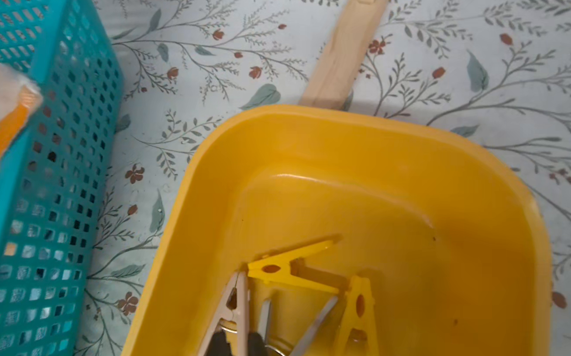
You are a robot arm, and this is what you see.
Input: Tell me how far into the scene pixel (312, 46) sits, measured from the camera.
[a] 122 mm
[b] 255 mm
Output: b
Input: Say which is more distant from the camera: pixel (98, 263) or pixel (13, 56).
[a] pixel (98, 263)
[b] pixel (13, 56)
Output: b
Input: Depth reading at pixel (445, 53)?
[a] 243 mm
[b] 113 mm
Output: a
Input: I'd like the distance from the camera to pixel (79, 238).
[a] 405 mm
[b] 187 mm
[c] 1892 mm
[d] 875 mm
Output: b
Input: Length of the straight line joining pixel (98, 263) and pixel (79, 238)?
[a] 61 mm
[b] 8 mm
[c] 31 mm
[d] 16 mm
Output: c
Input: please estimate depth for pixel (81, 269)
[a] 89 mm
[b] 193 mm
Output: b
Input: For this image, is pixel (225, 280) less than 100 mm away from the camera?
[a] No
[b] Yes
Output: a
